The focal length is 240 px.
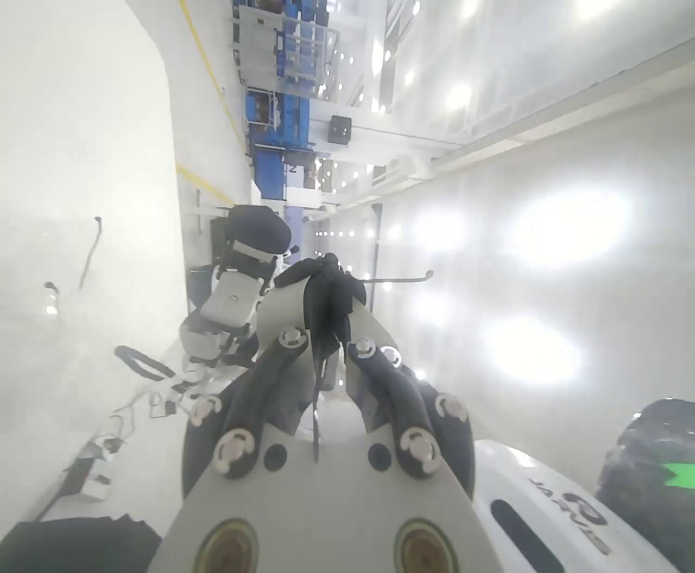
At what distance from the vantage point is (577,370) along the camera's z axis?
312.7cm

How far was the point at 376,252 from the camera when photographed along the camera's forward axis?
670.1 centimetres

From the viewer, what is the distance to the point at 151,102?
0.449 metres

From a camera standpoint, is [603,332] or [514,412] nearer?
[603,332]

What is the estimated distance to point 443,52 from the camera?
457.7cm

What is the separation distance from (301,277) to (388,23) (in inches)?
281.21

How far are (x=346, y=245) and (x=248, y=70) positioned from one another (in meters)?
4.445

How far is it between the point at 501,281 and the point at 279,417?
475.4 centimetres

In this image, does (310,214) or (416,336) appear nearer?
(416,336)

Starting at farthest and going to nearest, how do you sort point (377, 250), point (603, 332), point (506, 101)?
point (377, 250) → point (506, 101) → point (603, 332)

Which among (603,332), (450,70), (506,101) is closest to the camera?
(603,332)

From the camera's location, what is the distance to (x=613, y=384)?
9.350ft

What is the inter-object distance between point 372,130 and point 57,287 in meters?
6.241

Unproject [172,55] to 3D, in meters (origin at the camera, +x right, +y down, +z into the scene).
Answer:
(-1.337, -1.898, 2.006)

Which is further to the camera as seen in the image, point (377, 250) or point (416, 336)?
point (377, 250)

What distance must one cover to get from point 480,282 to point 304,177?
4578 millimetres

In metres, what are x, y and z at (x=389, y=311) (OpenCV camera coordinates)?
(1.408, 0.678, 6.127)

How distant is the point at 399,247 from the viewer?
5.938 metres

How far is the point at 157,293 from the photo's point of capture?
1.584ft

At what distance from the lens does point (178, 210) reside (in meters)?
0.565

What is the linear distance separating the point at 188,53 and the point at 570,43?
4653 millimetres

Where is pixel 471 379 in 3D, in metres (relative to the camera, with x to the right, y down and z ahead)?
(2.433, 1.681, 4.303)

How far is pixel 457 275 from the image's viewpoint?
4.604 m
